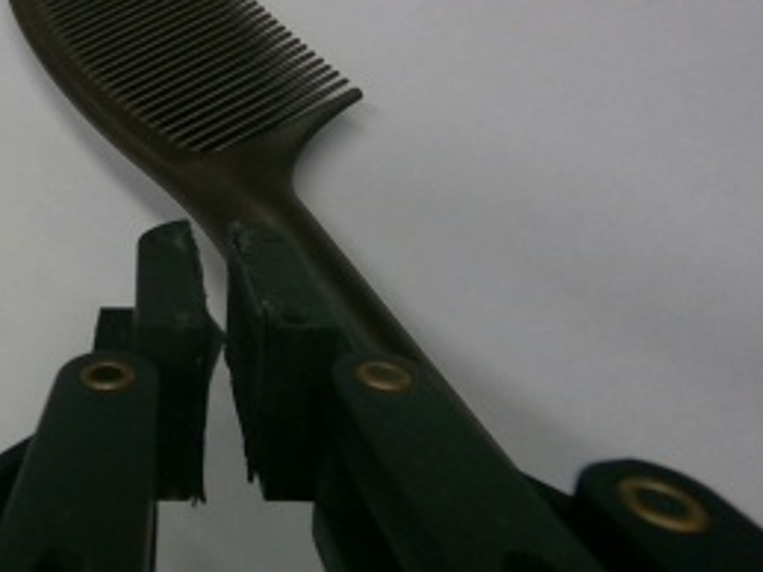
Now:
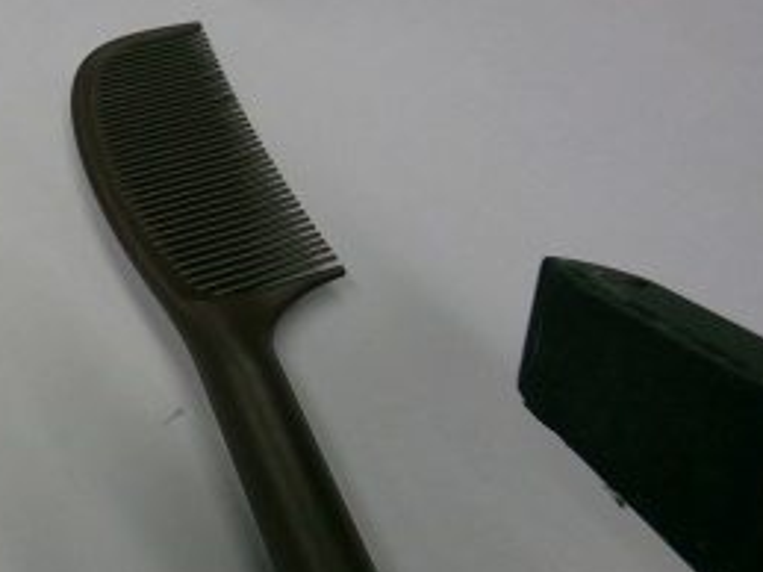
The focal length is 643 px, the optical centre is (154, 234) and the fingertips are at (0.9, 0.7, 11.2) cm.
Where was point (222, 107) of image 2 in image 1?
out of view
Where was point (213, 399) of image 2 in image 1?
[230, 262]
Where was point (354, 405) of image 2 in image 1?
[404, 237]
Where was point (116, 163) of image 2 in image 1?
[69, 39]
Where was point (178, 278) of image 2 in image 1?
[166, 144]
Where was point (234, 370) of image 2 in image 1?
[250, 225]
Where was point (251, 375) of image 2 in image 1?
[274, 227]
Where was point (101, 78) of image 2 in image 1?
out of view
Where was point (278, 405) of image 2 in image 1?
[314, 254]
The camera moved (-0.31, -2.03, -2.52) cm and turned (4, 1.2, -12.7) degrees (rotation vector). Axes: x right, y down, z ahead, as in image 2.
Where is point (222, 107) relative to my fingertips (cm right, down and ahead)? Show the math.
Same point in image 1: out of view, so can't triangulate
Depth ≈ 19.7 cm
Right of the camera = (x - centre x) × depth / focal length = (222 - 154) × 19.7 / 643 = 2.1 cm
Down from the camera = (y - centre y) × depth / focal length = (107 - 234) × 19.7 / 643 = -3.9 cm
Offset = (right, down, depth) - fingertips = (2.1, -3.9, 19.7) - (0.9, 0.7, 11.2) = (1.2, -4.6, 8.5) cm
Between the fingers? no
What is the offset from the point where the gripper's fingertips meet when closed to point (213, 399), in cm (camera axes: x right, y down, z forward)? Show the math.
Same point in image 1: (230, 262)
Lens distortion: small
With the camera's turn undone = (230, 262) rotated by (-4, -1.2, 12.7) degrees = (204, 321)
Disparity in y = 321 - 399 = -78 px
Pixels from centre = 321 - 234 = 87 px
Depth = (focal length × move down - pixels from centre × move ahead) / disparity = (643 × (-2.03) - 87 × (-2.52)) / (-78) = (-1305.29 - (-219.24)) / (-78) = -1086.05 / (-78) = 13.9 cm
Right of the camera = (x - centre x) × depth / focal length = (213 - 154) × 13.9 / 643 = 1.3 cm
Down from the camera = (y - centre y) × depth / focal length = (399 - 234) × 13.9 / 643 = 3.6 cm
Offset = (right, down, depth) - fingertips = (1.3, 3.6, 13.9) - (0.9, 0.7, 11.2) = (0.4, 2.9, 2.7) cm
Between the fingers? no
